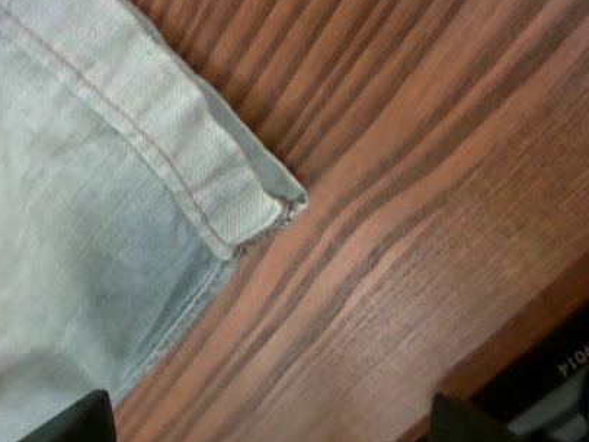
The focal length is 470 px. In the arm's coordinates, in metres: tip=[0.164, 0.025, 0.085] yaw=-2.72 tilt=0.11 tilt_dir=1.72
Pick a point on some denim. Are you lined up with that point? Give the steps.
Denim: at (55, 189)
Where the gripper would land: (290, 224)
Gap right in the image ≈ -0.085 m
Gap up in the image ≈ 0.008 m
Image right, in the arm's axes = (cos(yaw), sin(yaw)) = (cos(-2.72), sin(-2.72)) = (-0.912, -0.409)
Image up, in the arm's axes = (-sin(yaw), cos(yaw)) = (0.409, -0.912)
Move = gap right * image right + gap up * image up = -0.085 * (-0.912, -0.409) + 0.008 * (0.409, -0.912) = (0.081, 0.027) m
Target = tip + move = (0.164, 0.025) + (0.081, 0.027) = (0.245, 0.052) m
Distance to move = sqrt(0.081^2 + 0.027^2) = 0.085 m
Lined up (within 0.02 m)? 0.085 >= 0.02, so no
